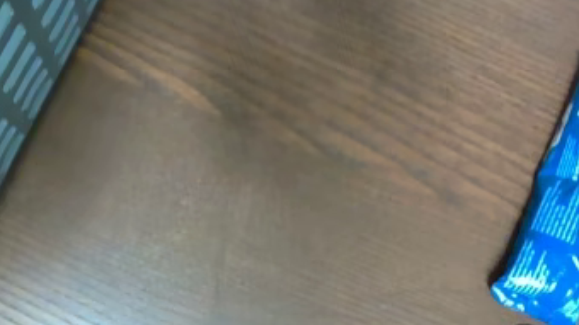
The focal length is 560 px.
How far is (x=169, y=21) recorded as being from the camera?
0.39m

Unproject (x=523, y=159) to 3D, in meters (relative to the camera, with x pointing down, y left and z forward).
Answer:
(-0.003, -0.168, 0.419)

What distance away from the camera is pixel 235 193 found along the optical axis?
1.233 ft

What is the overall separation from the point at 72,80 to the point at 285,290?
20.3 cm

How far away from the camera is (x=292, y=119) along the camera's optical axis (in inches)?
15.41

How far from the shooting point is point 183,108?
0.38 m

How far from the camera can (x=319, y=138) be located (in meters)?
0.39

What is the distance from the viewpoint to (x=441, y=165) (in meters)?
0.41

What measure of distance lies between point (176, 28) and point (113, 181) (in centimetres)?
11.7

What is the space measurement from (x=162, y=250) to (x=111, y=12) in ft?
0.56

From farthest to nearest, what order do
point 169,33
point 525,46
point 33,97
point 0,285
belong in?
point 525,46
point 169,33
point 0,285
point 33,97

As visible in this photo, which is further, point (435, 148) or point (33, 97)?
point (435, 148)

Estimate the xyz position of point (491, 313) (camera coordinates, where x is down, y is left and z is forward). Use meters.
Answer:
(0.104, -0.137, 0.396)

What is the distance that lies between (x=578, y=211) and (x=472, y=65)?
124 mm

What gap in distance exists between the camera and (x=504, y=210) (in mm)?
410

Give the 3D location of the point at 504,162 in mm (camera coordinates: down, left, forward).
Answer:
(0, -154, 416)

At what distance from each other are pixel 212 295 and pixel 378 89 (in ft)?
0.61

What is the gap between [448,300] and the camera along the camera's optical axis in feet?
1.29

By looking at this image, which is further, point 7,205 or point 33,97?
point 7,205

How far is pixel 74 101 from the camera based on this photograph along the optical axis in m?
0.36

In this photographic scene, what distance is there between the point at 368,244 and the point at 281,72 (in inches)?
5.29

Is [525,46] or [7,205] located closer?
[7,205]

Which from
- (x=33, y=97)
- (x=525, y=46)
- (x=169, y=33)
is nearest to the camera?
(x=33, y=97)
